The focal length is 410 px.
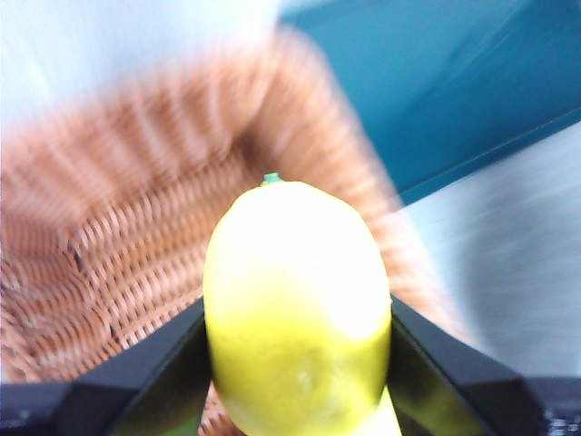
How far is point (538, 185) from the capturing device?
0.308 meters

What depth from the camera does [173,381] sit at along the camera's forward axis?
0.091 meters

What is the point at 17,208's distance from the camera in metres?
0.215

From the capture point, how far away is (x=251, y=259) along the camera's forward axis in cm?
9.1

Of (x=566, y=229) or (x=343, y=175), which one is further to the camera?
(x=566, y=229)

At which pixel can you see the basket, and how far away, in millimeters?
[119, 246], 249 millimeters

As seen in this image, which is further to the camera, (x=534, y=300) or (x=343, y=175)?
(x=534, y=300)

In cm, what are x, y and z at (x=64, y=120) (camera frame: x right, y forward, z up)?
(-11.4, 20.3, 4.8)

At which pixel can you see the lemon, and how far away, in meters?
(299,310), 0.087 meters

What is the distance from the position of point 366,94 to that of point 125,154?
0.168 meters

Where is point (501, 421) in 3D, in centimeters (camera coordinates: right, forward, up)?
(3.2, 6.4, -3.2)

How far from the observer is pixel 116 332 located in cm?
23.9

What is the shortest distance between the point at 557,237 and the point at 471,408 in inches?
11.11

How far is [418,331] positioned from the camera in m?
0.099

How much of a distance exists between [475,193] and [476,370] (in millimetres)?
242

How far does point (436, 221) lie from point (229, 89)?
0.545 ft

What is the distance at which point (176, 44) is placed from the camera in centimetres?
27.9

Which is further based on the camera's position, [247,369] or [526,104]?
[526,104]

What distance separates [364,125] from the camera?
0.961 feet
